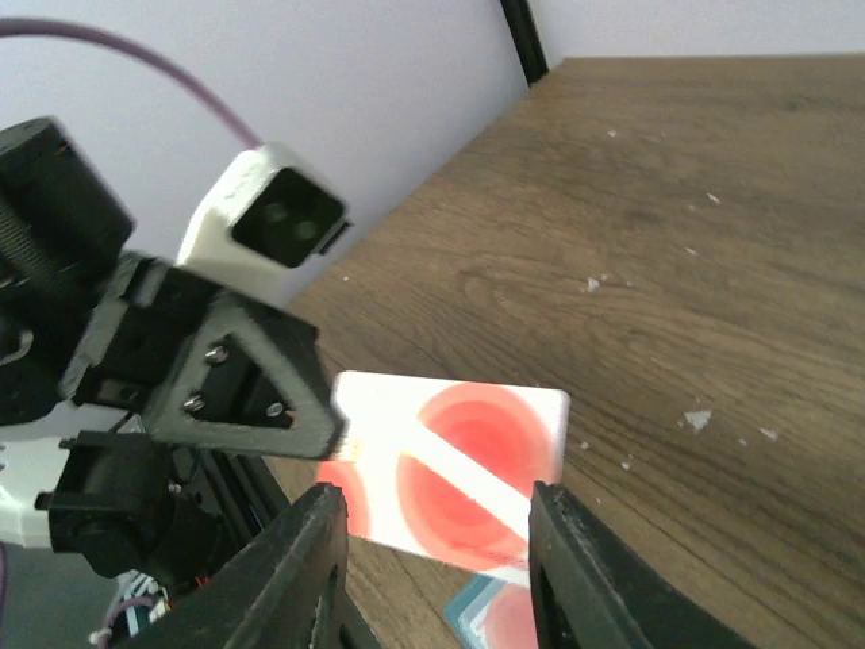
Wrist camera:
Operator: How should the jaws travel relative to themselves to get to the card holder at (493, 621)?
1) 0.036 m right, 0.229 m down and 0.143 m forward 2) 0.036 m left, 0.229 m up and 0.143 m forward 3) 0.036 m left, 0.229 m down and 0.143 m forward 4) 0.036 m right, 0.229 m up and 0.143 m forward
Robot: 1
